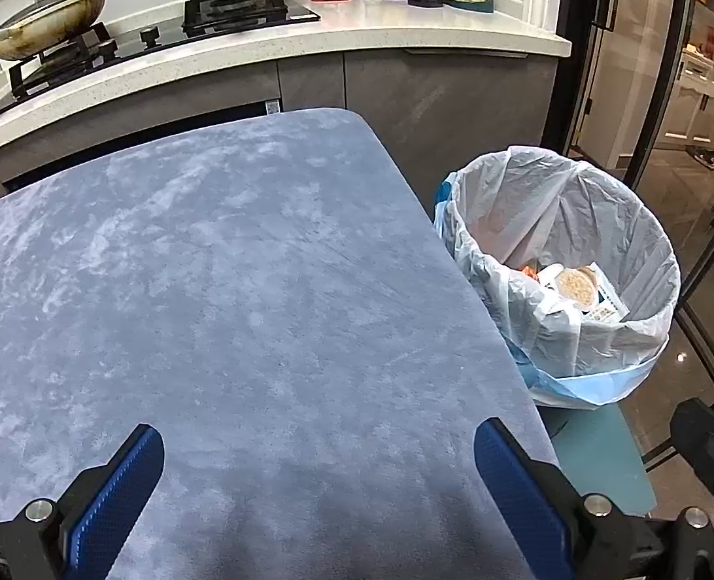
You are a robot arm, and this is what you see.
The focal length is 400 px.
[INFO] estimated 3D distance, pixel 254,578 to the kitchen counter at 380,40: 738 mm
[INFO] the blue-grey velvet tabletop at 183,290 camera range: 277 mm
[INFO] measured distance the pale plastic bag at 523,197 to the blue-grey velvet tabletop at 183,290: 371 mm
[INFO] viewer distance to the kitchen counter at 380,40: 606 mm
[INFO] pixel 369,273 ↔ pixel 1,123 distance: 738 mm
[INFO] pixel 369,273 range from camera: 286 mm
